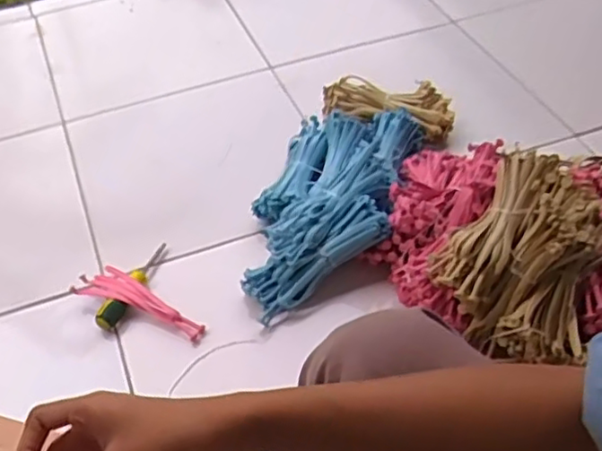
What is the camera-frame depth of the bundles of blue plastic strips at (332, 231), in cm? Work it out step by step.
Opposite edges: (393, 110), (264, 325)
Physical size across the view ≈ 36.6 cm
Size in pixels = sqrt((393 - 264)^2 + (325 - 110)^2) = 251 px
Focal length ≈ 650 px
Depth = focal length * physical size / size in pixels = 650 * 36.6 / 251 = 94.8 cm
